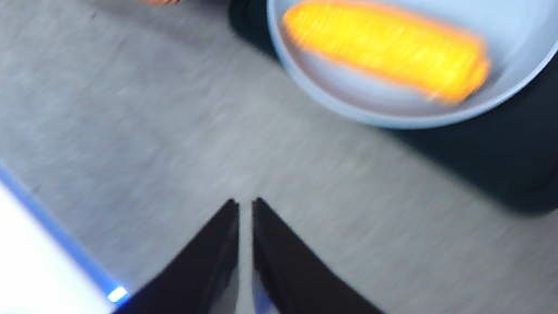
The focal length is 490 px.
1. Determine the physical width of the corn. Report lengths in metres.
0.046m.
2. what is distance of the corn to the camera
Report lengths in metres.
0.311m.
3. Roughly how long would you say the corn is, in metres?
0.134m.
